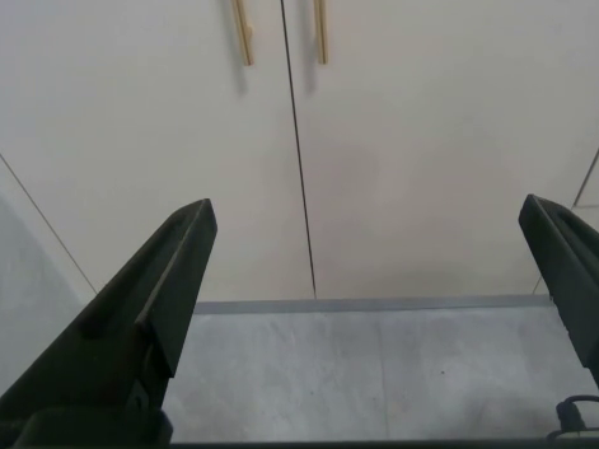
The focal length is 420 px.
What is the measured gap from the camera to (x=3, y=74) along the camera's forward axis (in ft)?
1.640

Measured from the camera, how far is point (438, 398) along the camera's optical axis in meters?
0.697

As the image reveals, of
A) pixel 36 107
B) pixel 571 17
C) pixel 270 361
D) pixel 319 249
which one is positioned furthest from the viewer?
pixel 270 361

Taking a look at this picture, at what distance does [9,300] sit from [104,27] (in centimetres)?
42.8

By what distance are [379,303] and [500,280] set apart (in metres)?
0.242

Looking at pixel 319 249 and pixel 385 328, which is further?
pixel 385 328

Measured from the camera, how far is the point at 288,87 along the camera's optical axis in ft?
1.567

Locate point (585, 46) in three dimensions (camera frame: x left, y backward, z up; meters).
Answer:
(-0.308, -0.418, 0.192)

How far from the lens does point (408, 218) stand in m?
0.599

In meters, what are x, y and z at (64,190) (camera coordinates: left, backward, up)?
(0.326, -0.611, 0.048)

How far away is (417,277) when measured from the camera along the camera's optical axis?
687mm

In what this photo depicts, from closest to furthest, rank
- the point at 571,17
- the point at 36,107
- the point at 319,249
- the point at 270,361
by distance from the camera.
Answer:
the point at 571,17 < the point at 36,107 < the point at 319,249 < the point at 270,361

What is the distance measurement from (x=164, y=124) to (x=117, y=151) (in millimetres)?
83

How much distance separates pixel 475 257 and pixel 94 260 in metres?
0.617

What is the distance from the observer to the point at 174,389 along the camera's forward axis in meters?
0.760

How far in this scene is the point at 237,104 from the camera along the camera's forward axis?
49.8 centimetres

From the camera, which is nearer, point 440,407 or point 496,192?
point 496,192

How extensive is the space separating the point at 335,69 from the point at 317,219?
225 millimetres

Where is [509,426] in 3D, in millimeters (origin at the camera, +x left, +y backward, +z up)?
(-346, -648, -334)

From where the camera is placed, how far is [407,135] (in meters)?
0.506

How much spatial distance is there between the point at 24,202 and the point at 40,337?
220 mm

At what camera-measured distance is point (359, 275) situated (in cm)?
69.3

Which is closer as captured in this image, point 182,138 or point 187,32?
point 187,32
